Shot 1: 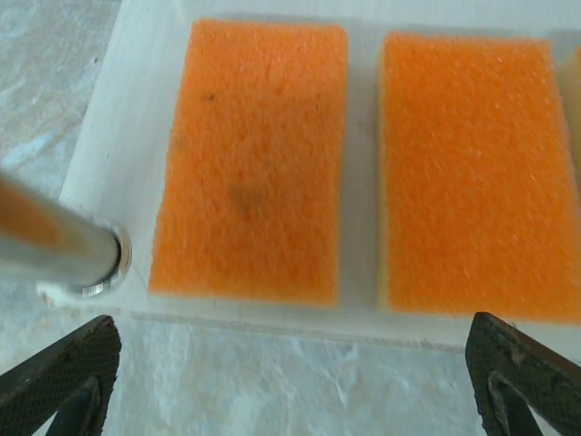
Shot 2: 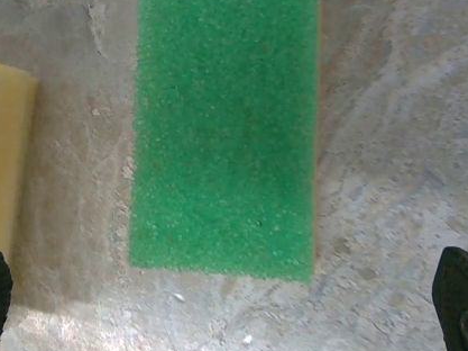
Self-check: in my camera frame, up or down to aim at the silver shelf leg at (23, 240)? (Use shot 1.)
Up
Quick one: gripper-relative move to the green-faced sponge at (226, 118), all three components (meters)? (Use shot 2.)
Right 0.002m, up 0.002m, forward 0.071m
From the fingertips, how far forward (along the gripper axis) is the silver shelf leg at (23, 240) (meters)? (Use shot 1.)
Roughly 0.022m
